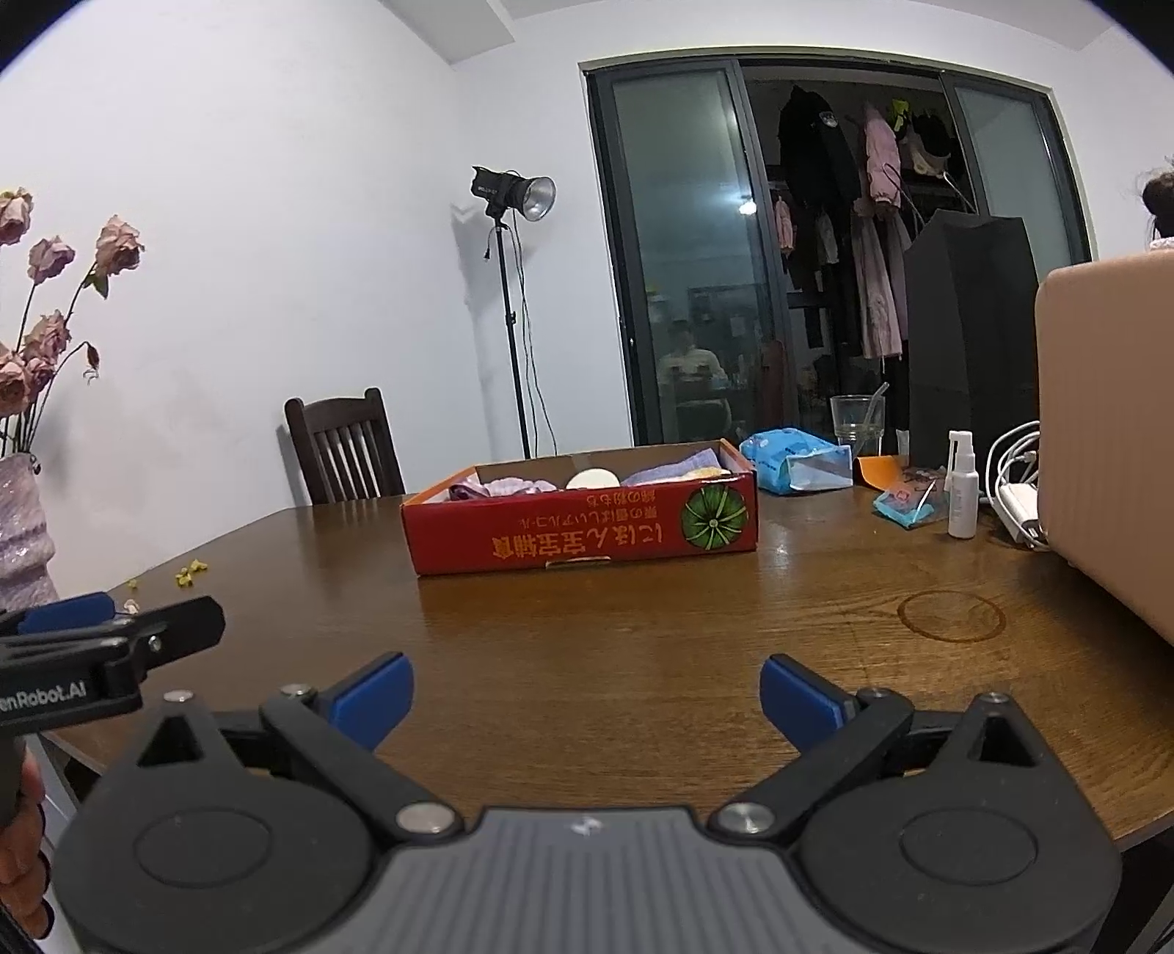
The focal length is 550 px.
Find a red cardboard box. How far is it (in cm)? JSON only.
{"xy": [687, 518], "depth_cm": 45.6}
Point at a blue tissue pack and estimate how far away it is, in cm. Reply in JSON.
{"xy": [792, 461], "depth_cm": 60.8}
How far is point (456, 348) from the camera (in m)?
1.93
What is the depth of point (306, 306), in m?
1.11
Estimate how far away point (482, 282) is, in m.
2.00
